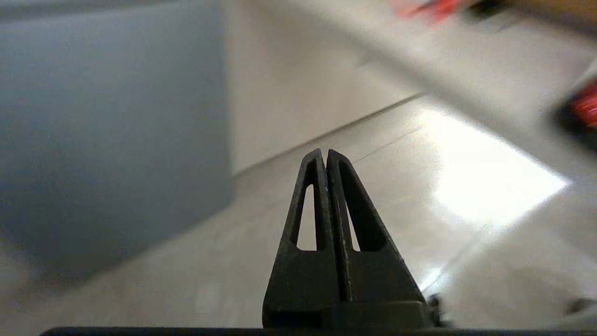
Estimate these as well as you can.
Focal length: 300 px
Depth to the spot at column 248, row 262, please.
1.076 metres
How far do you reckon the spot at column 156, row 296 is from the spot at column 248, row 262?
0.315 metres
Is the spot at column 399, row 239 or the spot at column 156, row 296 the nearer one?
the spot at column 156, row 296
